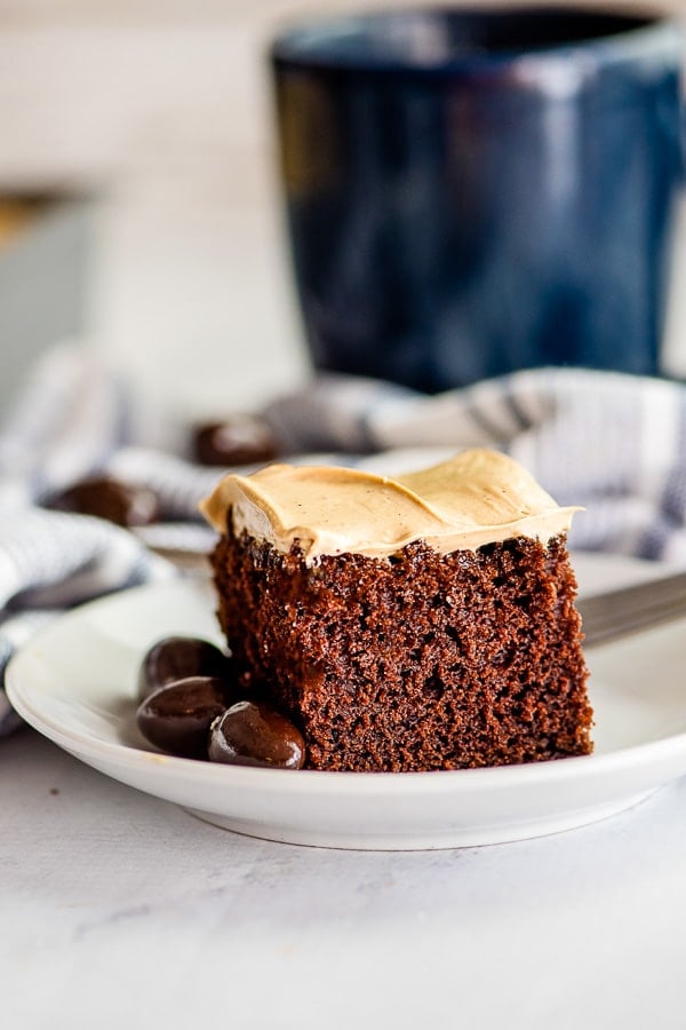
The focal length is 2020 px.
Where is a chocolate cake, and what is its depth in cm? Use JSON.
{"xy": [405, 611], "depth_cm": 32.8}
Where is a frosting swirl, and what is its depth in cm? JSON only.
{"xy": [389, 507], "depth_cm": 32.9}
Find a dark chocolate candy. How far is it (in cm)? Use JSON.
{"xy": [108, 501], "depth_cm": 44.8}
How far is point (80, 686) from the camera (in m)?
0.356
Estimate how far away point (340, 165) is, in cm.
48.5
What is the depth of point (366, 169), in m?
0.480
